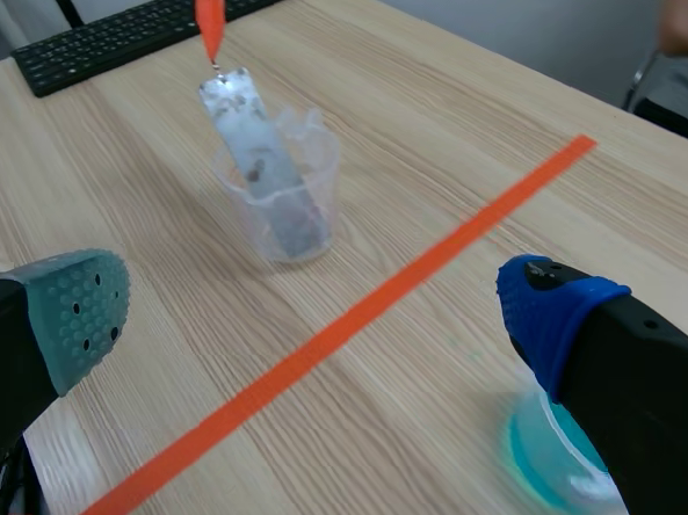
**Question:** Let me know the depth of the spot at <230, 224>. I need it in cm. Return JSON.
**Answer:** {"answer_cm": 41.8}

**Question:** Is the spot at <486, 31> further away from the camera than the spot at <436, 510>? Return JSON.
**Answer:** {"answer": true}

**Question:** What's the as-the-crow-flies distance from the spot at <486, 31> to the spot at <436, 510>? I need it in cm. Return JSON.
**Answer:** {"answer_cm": 85.4}

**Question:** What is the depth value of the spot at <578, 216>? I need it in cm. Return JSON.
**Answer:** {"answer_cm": 38.4}

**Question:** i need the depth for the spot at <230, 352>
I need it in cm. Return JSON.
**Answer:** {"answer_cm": 33.9}

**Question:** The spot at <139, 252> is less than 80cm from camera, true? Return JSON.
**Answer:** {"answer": true}

